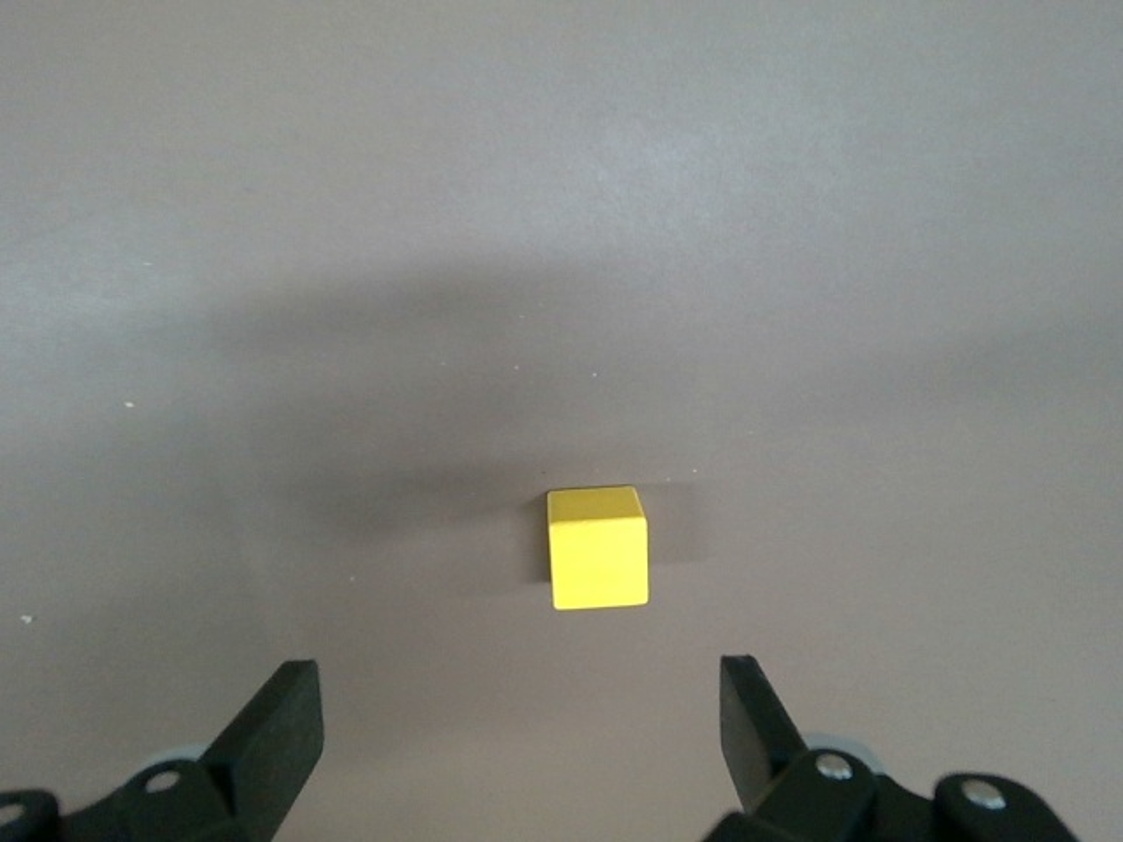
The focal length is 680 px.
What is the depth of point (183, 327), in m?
0.361
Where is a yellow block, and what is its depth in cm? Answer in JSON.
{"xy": [599, 525], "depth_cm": 35.4}
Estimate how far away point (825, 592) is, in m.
0.414
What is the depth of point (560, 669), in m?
0.422
